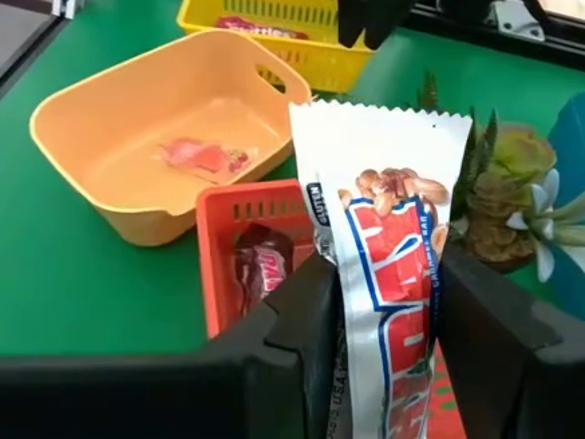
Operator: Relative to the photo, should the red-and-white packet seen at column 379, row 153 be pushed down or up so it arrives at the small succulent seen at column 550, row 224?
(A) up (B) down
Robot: (B) down
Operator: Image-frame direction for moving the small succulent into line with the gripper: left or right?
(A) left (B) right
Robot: (A) left
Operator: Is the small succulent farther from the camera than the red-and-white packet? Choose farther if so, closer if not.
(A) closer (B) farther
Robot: (B) farther
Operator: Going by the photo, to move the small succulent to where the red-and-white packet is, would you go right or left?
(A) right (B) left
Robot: (B) left
